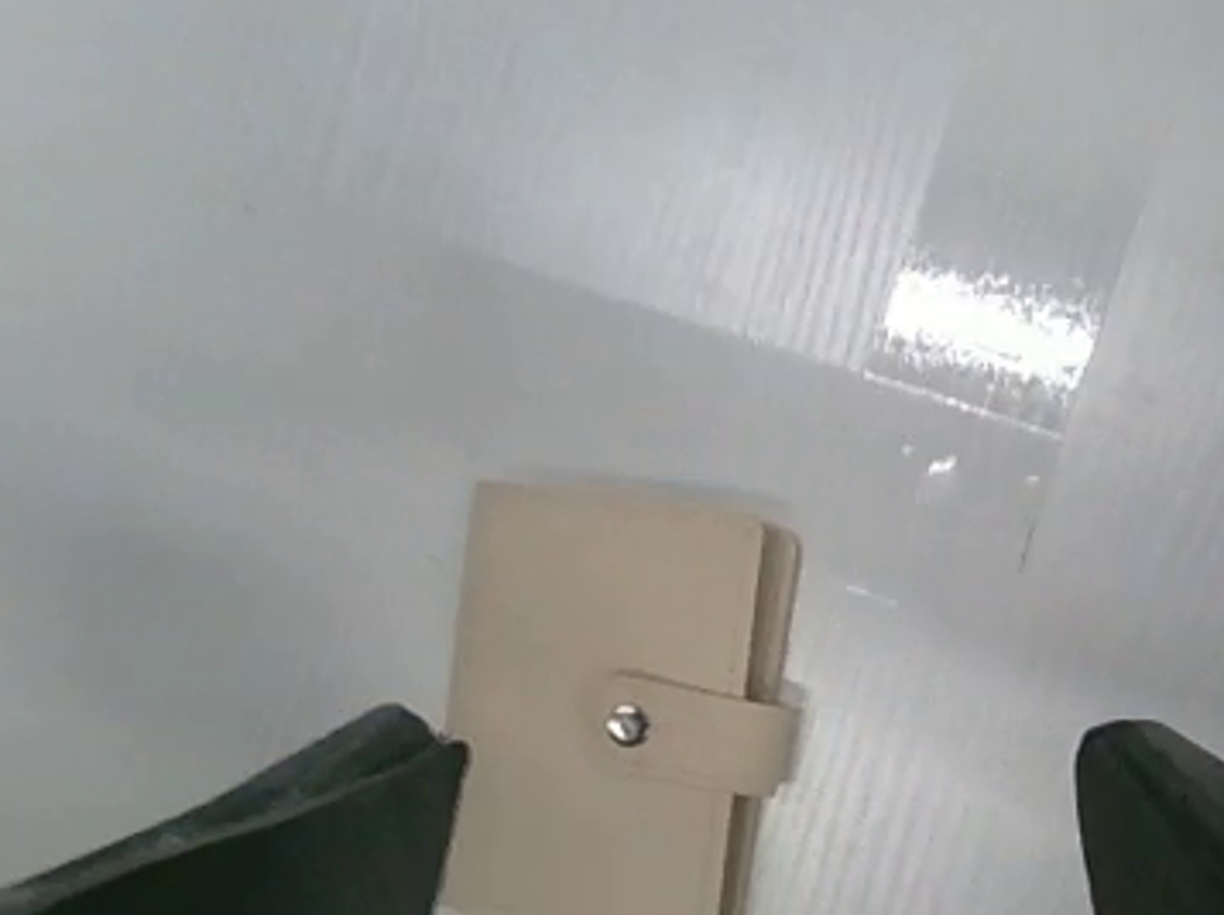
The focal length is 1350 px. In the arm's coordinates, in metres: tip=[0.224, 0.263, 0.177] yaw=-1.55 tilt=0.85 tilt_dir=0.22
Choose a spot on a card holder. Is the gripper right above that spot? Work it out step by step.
Card holder: pixel (622, 618)
Going straight down, the gripper lands at: (949, 636)
Offset right in the image ≈ -0.076 m
Offset up in the image ≈ 0.004 m
Image right, in the arm's axes = (cos(yaw), sin(yaw)) = (cos(-1.55), sin(-1.55)) = (0.021, -1.000)
Image up, in the arm's axes = (-sin(yaw), cos(yaw)) = (1.000, 0.021)
Move = offset right × image right + offset up × image up = -0.076 × (0.021, -1.000) + 0.004 × (1.000, 0.021) = (0.002, 0.076) m
Target = tip + move = (0.224, 0.263) + (0.002, 0.076) = (0.226, 0.339) m
Distance to move = √(0.002² + 0.076²) = 0.076 m
Lined up (within 0.02 m)? 0.076 ≥ 0.02, so no
